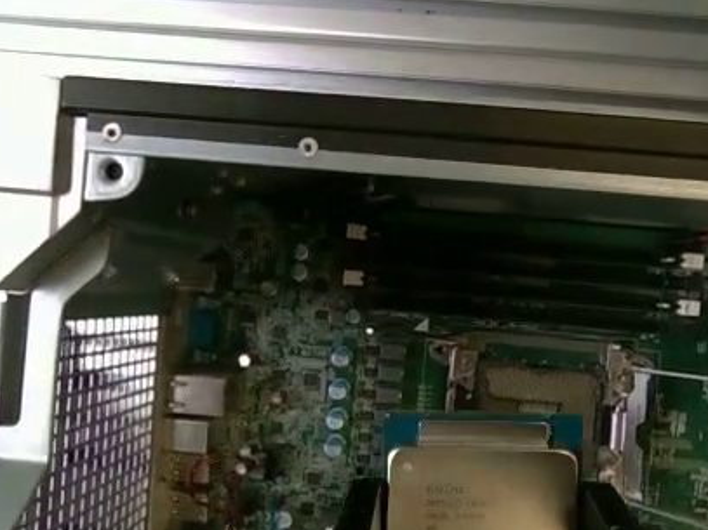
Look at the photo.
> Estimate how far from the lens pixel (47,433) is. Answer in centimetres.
19.6 centimetres.
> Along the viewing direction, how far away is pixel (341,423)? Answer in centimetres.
31.3 centimetres.
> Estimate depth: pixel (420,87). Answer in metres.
0.344 metres.
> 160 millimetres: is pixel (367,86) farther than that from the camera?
Yes.
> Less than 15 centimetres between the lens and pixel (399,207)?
No.
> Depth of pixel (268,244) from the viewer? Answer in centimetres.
33.0 centimetres.
